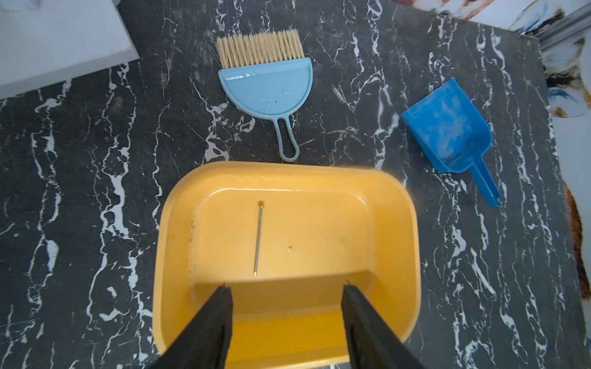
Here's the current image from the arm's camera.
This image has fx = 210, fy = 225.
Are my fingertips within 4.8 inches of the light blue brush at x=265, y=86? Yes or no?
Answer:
no
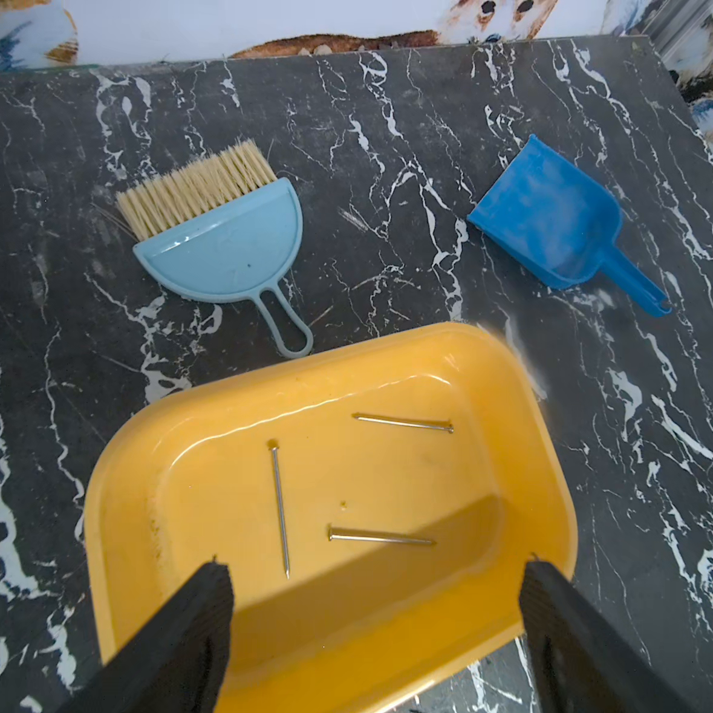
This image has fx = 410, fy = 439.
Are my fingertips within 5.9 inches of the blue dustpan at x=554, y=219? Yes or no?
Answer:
no
